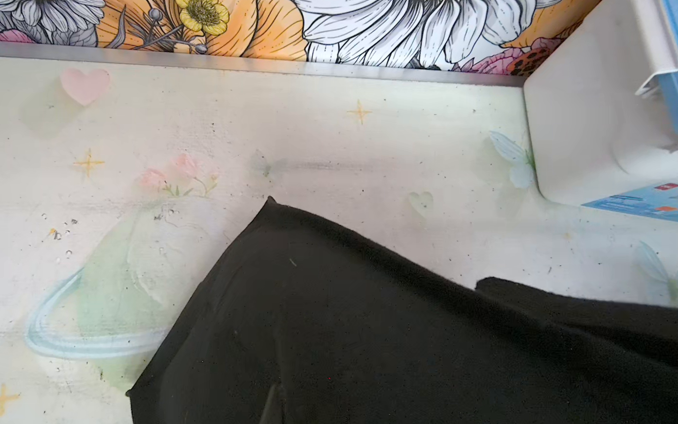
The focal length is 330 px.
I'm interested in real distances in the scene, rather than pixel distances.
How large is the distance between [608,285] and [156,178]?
584mm

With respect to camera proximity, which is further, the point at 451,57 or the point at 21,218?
the point at 451,57

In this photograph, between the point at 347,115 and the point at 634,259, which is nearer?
the point at 347,115

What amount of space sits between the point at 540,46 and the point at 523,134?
0.422 feet

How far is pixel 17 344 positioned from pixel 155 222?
0.16 m

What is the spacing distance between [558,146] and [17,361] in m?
0.64

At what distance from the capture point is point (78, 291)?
28.4 cm

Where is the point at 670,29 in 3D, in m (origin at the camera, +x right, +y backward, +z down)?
(0.296, -0.347, -0.154)

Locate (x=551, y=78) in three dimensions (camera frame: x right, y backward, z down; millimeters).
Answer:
(283, -496, -169)

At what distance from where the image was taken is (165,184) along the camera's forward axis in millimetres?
341

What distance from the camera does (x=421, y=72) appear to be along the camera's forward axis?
1.731ft

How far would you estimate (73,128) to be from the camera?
12.89 inches

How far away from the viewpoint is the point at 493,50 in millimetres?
531

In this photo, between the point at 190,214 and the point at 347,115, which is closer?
the point at 190,214

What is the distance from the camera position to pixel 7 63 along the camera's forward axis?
0.32 metres

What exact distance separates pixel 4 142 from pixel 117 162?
4.51 inches

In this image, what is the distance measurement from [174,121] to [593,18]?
1.683ft

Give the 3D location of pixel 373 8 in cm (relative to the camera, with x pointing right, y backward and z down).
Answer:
(3.9, -42.4, -23.7)

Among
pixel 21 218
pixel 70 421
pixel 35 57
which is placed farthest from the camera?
pixel 35 57

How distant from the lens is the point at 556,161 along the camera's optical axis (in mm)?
471

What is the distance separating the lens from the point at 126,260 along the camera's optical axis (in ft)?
1.00

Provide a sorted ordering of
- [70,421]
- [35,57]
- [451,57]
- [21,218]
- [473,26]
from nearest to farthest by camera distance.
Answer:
[70,421], [21,218], [35,57], [473,26], [451,57]

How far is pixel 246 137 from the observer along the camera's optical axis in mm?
390
